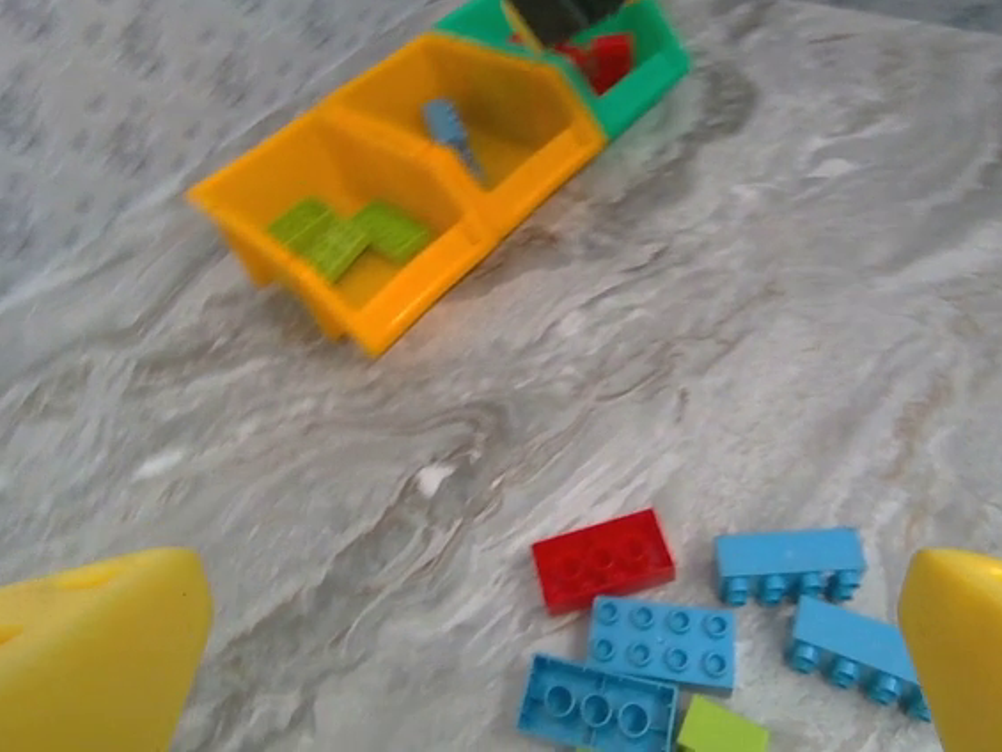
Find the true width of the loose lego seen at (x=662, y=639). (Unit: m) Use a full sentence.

A grasp on the loose lego seen at (x=662, y=639) requires a jaw opening of about 0.032 m.

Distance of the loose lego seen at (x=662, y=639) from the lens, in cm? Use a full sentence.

Along the camera's viewing axis, the loose lego seen at (x=662, y=639) is 30.6 cm out.

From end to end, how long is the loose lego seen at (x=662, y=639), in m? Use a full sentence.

At full length, the loose lego seen at (x=662, y=639) measures close to 0.064 m.

